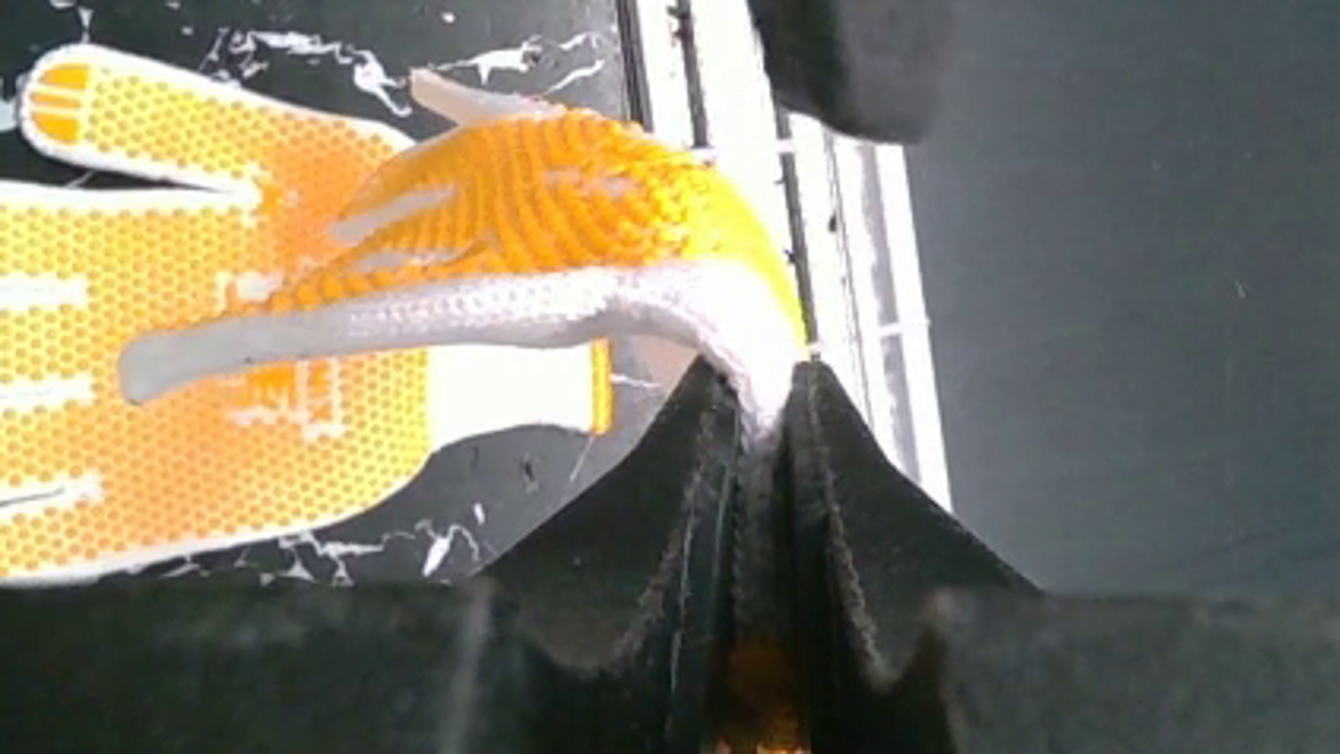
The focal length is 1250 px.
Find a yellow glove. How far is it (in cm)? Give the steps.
Pixel: (87, 483)
Edge pixels: (112, 52), (217, 545)
Size in the image = sqrt((217 - 112)^2 + (545 - 52)^2) = 504 px
Real size: about 14.0 cm
Depth = focal length * real size / size in the image = 1250 * 14.0 / 504 = 34.7 cm
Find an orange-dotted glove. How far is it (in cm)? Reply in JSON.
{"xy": [536, 223], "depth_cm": 16.6}
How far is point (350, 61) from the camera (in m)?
0.372
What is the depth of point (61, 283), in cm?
33.5
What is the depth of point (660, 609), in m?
0.076
